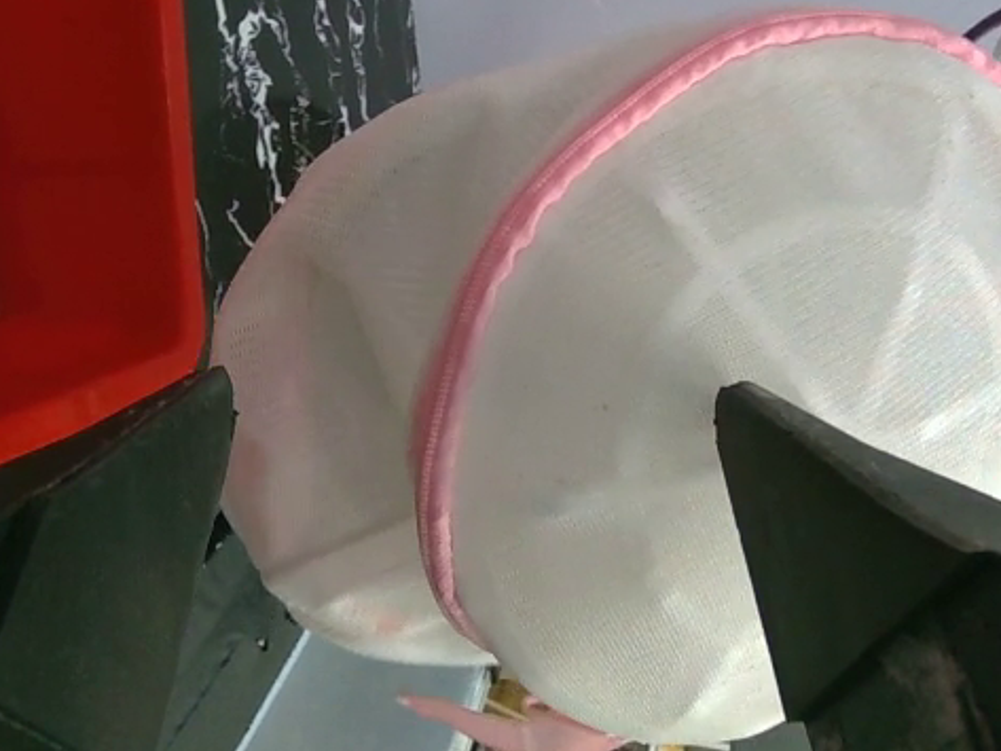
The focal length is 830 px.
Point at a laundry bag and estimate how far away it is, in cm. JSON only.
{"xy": [496, 312], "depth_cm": 15.0}
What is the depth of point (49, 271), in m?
0.29
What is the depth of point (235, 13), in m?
0.44
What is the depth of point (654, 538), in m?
0.16
